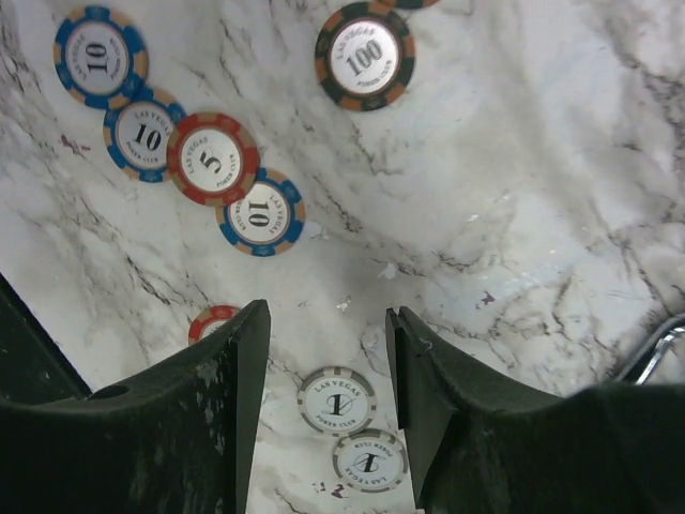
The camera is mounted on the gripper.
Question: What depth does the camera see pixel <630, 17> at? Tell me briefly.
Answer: Pixel <630, 17> sits about 15.4 centimetres away.

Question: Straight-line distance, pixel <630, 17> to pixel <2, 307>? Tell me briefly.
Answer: Approximately 31.5 centimetres.

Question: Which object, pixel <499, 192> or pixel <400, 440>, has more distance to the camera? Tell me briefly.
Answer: It would be pixel <400, 440>.

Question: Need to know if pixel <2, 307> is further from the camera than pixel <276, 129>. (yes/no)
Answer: Yes.

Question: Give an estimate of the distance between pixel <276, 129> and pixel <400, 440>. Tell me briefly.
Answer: It's about 16.6 centimetres.

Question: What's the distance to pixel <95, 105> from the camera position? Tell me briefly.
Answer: Close to 18.0 centimetres.

